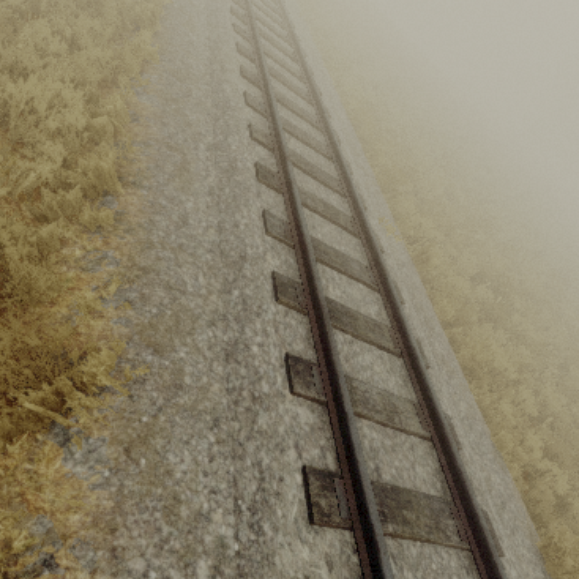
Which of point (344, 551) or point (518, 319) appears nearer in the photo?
point (344, 551)

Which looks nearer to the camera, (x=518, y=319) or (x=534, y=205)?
(x=518, y=319)

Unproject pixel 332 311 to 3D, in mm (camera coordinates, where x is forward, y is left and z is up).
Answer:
(5793, -475, -228)

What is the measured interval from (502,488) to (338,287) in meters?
3.10

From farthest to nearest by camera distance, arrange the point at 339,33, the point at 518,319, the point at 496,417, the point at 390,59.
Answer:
1. the point at 390,59
2. the point at 339,33
3. the point at 518,319
4. the point at 496,417

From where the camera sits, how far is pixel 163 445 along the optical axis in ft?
11.7

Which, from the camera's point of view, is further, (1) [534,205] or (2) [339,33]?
(1) [534,205]

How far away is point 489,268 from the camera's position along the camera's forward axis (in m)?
12.5

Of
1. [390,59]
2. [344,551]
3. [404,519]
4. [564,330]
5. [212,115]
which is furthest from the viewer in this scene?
[390,59]

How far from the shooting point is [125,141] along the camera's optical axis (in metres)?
5.85

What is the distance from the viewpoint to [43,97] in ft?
16.5

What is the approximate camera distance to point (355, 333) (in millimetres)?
5848

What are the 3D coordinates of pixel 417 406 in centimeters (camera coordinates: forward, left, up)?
(576, -141, -127)

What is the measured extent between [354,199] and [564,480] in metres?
5.29

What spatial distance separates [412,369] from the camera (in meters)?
6.15

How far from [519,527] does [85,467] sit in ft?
16.7

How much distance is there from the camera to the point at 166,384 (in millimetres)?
3886

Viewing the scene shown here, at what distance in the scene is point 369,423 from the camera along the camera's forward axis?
5.08 m

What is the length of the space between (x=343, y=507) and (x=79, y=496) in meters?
1.98

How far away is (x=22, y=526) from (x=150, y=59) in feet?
21.8

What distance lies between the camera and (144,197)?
5.19 metres

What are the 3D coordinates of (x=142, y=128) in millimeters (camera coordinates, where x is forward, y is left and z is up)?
(6094, 1831, 2019)
